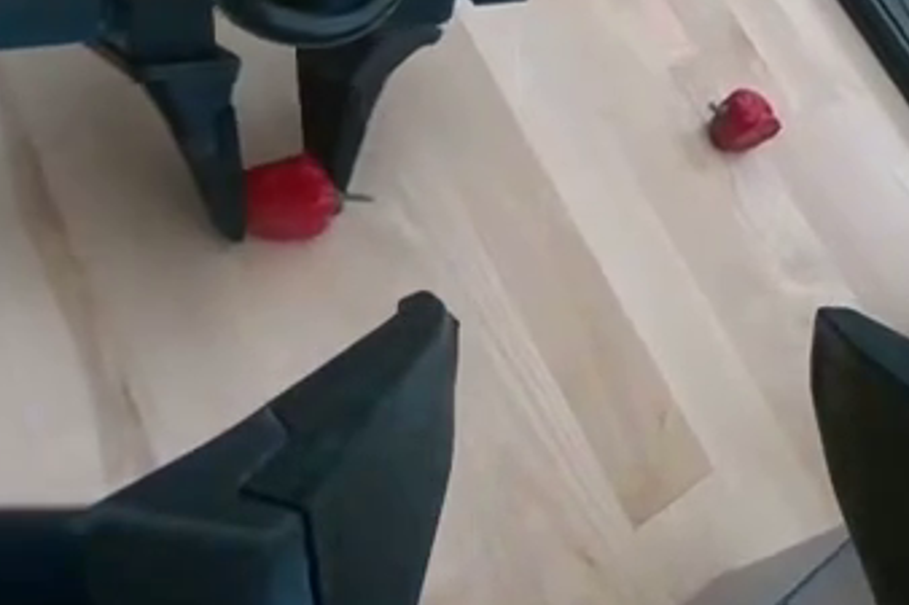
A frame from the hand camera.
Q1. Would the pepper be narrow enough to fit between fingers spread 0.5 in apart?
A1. no

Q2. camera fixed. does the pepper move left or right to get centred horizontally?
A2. right

